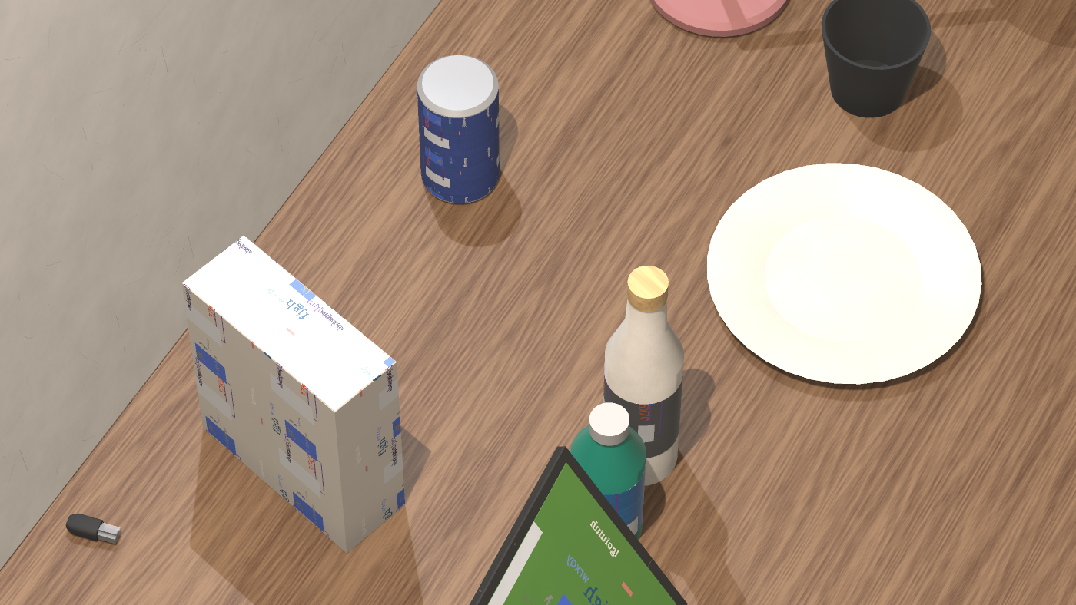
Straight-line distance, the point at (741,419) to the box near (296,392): 0.40 metres.
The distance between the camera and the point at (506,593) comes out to 2.34 metres.
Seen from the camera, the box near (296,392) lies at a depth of 2.40 metres.
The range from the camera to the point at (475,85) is 2.65 metres.
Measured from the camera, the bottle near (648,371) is 2.45 metres away.
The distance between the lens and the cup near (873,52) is 2.81 metres.
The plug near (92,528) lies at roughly 2.53 metres from the camera.
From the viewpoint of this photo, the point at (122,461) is 2.58 metres away.
